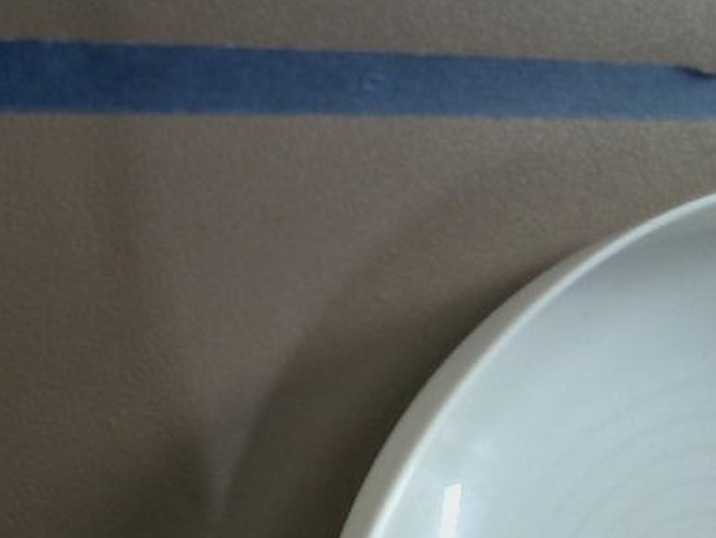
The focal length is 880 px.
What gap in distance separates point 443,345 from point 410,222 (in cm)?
2.4

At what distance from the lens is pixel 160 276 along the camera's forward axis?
14.0 cm

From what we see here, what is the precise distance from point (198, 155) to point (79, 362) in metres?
0.038

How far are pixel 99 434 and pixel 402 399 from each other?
2.22 inches

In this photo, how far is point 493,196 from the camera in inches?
6.55

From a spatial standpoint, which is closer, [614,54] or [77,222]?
[77,222]

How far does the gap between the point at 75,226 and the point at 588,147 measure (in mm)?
97

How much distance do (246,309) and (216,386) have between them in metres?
0.014

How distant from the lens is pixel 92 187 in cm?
13.4

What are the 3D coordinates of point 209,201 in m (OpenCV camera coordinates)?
(-0.024, -0.011, 0.143)

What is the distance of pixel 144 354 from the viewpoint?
141 millimetres

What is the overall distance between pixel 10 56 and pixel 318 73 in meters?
0.049

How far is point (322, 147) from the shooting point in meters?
0.150

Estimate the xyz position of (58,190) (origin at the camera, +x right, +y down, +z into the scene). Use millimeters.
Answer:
(-46, -12, 132)

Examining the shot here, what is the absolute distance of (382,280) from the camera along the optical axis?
0.519 feet

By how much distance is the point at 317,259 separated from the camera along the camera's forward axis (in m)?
0.152

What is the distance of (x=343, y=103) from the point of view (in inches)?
5.95

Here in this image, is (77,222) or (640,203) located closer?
(77,222)

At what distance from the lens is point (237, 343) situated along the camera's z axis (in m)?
0.148

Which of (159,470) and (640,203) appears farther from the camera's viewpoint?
(640,203)

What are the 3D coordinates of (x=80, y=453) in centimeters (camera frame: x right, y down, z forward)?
(-4.5, 3.0, 13.8)
